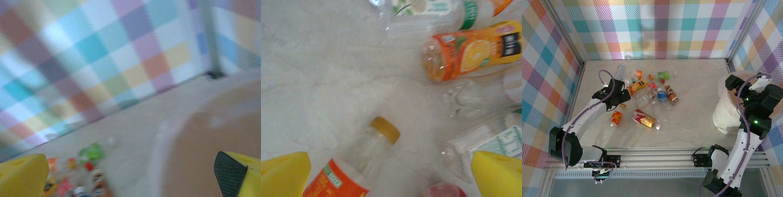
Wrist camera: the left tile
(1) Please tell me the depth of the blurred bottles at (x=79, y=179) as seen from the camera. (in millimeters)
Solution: 581 millimeters
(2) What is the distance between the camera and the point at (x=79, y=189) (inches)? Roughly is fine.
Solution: 20 inches
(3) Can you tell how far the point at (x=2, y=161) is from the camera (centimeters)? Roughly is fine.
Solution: 92 centimeters
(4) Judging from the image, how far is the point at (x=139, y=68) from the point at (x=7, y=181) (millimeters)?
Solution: 610 millimeters
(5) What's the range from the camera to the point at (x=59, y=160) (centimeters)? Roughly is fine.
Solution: 65 centimeters
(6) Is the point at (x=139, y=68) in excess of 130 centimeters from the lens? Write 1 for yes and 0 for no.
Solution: 0
